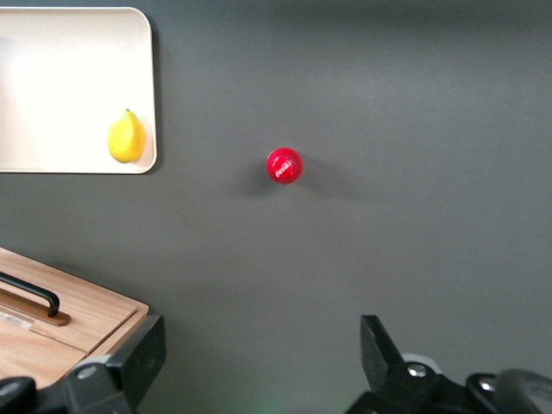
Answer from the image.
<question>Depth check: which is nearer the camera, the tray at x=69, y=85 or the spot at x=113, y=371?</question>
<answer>the spot at x=113, y=371</answer>
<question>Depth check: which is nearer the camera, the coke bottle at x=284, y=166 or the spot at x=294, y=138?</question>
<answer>the coke bottle at x=284, y=166</answer>
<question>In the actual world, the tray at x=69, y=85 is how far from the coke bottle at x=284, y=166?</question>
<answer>404 mm</answer>
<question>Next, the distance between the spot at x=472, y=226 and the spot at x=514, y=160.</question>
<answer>130 mm</answer>
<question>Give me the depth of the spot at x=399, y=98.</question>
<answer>545 mm</answer>
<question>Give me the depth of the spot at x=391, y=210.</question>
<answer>575 mm</answer>
